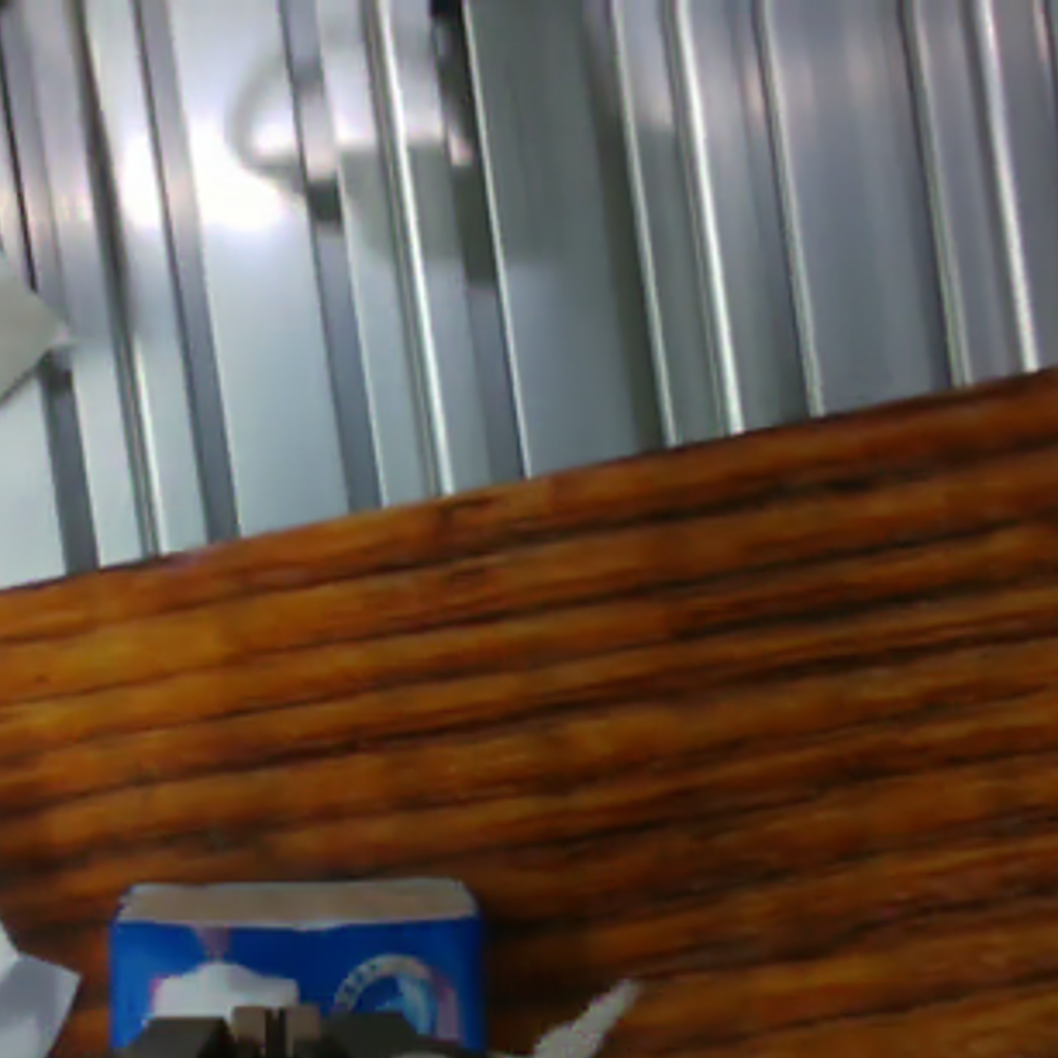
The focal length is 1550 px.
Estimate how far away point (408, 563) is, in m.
0.424
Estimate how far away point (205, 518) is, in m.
0.426
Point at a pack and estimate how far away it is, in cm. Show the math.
Position in the image: (301, 939)
Edges: (108, 963), (480, 963)
Size in pixels = 480 - 108 = 372 px
Real size: about 9.1 cm
Distance from the camera = focal length * real size / size in pixels = 1550 * 9.1 / 372 = 37.9 cm
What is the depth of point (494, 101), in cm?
42.5
